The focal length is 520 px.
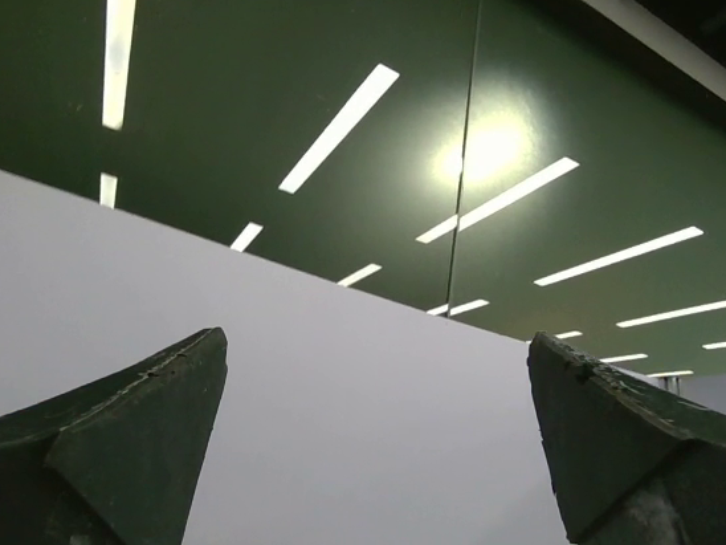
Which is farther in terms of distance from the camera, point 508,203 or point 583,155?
point 583,155

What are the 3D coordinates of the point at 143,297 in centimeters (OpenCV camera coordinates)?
(-20.6, 2.4, 49.0)

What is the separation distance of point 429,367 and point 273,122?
1.389 feet

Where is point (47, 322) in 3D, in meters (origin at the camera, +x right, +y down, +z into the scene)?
(-0.267, 0.043, 0.441)

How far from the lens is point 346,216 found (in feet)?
2.522

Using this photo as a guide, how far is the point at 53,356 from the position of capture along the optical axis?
0.433 m

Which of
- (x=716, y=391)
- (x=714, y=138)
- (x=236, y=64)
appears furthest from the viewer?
(x=714, y=138)

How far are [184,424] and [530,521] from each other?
60.9 cm

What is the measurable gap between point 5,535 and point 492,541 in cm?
61.0

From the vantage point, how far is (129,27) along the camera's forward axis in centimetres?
70.7

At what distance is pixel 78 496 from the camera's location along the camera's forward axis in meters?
0.079

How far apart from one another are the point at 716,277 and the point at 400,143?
849 mm

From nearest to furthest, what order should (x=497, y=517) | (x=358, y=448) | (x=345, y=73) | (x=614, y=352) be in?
(x=358, y=448), (x=497, y=517), (x=345, y=73), (x=614, y=352)

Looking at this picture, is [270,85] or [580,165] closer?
[270,85]

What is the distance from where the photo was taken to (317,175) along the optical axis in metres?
0.771

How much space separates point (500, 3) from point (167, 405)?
4.233 feet

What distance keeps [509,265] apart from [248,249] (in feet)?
1.505

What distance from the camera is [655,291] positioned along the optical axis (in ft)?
3.448

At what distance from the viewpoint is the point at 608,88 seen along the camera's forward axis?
1263mm

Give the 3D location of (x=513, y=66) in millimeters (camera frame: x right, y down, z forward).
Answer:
(326, -446, 1109)

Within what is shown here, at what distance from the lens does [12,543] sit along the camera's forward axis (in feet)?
0.216

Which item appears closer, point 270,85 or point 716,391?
point 270,85

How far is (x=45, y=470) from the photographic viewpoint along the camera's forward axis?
2.81 inches
